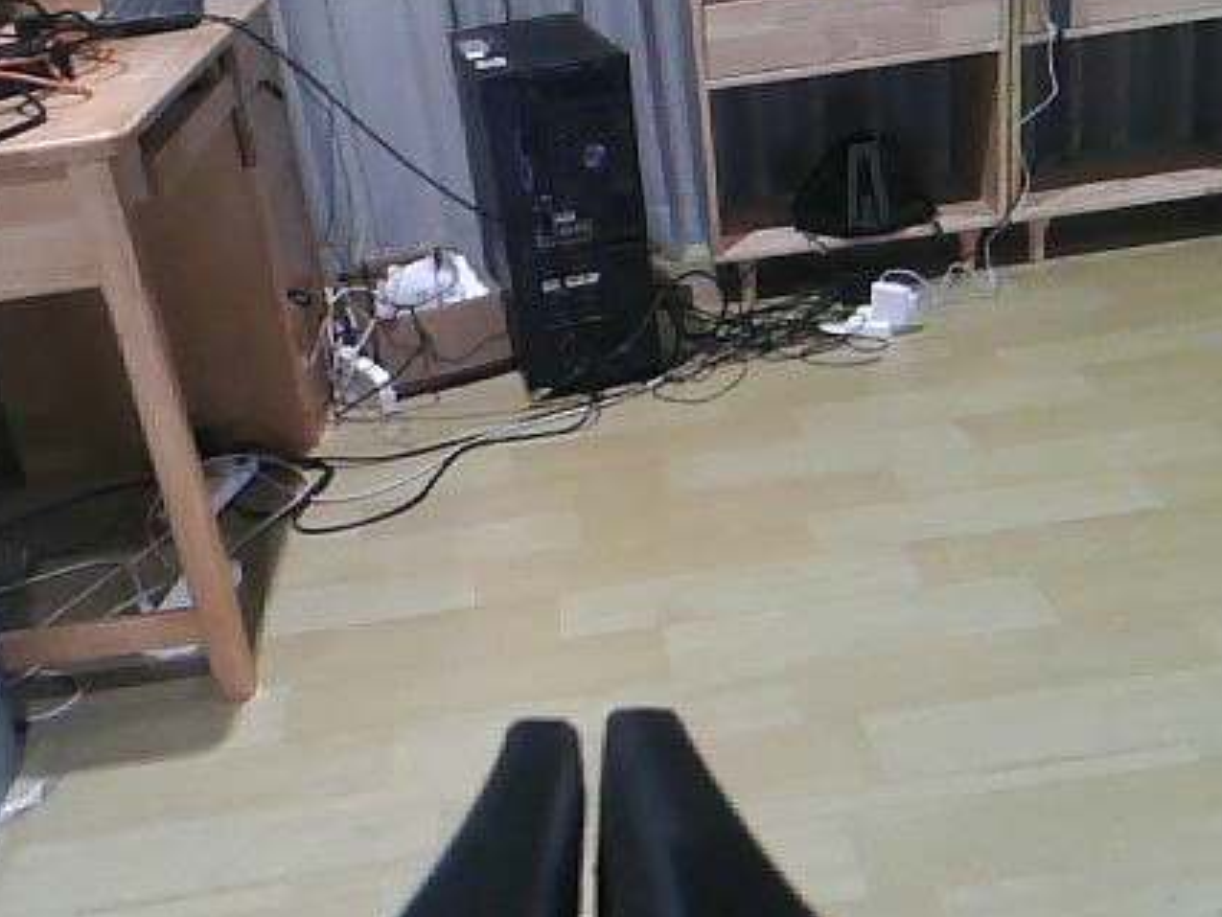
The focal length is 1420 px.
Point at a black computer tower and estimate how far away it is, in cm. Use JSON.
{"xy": [562, 199], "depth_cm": 243.0}
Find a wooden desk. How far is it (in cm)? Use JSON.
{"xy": [21, 145], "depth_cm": 154.3}
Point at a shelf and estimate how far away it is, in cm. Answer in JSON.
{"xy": [967, 15], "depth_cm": 263.9}
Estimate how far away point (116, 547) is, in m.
2.253
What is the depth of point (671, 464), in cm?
229.2
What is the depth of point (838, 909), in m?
1.364
